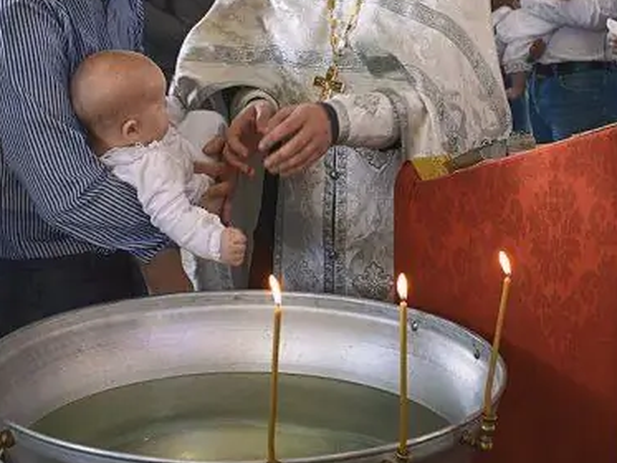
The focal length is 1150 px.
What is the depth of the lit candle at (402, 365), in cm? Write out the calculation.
Edges: (402, 272), (403, 457)
Physical span ≈ 15.5 cm
Span in the image = √((403 - 402)² + (457 - 272)²) = 185 px
Depth = focal length × physical span / span in the image = 1150 × 15.5 / 185 = 96.4 cm
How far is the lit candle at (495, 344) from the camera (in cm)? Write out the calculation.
Edges: (506, 251), (489, 419)
Physical span ≈ 15.7 cm
Span in the image = √((506 - 489)² + (419 - 251)²) = 169 px
Depth = focal length × physical span / span in the image = 1150 × 15.7 / 169 = 106.8 cm
